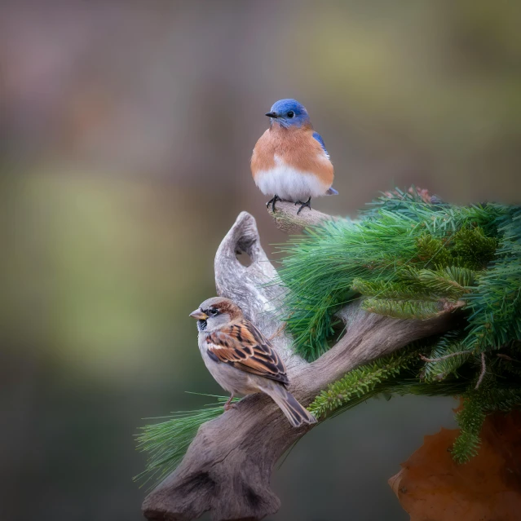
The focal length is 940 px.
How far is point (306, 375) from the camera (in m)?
0.811
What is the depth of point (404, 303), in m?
0.754
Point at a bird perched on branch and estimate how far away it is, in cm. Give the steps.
Pixel: (244, 357)
Endpoints: (200, 306), (301, 424)
Apparent span = sqrt((301 - 200)^2 + (424 - 306)^2) = 155 px
Physical span ≈ 13.3 cm
Depth = focal length * physical span / apparent span = 940 * 13.3 / 155 = 80.7 cm
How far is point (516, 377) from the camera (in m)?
0.802
